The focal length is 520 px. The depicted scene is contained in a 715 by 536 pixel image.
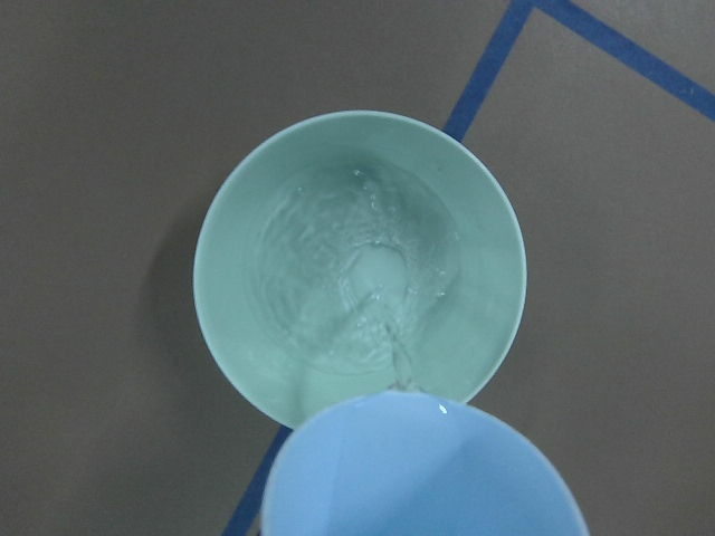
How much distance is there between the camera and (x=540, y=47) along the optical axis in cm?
22.6

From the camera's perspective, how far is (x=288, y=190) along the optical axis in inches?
8.45

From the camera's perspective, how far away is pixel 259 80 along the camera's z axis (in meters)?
0.218

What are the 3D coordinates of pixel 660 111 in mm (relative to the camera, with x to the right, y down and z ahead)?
(138, -71, 234)

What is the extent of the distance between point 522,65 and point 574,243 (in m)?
0.084

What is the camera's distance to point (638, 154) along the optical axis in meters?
0.236

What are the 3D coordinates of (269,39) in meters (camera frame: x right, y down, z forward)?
(-0.037, -0.095, 0.216)

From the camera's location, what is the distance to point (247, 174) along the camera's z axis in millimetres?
186

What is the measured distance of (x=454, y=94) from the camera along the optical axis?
0.739 feet

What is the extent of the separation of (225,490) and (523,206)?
0.624ft

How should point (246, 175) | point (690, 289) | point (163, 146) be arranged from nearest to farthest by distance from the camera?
1. point (246, 175)
2. point (163, 146)
3. point (690, 289)

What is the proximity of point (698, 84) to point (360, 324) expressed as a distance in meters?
0.189

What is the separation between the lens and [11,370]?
22.4 centimetres

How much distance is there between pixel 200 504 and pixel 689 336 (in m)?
0.247

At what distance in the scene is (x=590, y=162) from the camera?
0.234 metres

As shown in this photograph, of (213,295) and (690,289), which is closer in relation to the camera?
(213,295)

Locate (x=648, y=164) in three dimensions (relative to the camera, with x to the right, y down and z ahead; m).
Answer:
(0.134, -0.047, 0.237)

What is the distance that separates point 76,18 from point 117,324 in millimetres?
128

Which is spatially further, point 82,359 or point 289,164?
point 82,359

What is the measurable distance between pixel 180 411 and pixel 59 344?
60 millimetres

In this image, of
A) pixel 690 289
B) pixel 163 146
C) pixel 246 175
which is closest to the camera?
pixel 246 175

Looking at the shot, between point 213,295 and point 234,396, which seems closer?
point 213,295

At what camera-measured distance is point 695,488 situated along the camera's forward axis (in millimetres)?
260
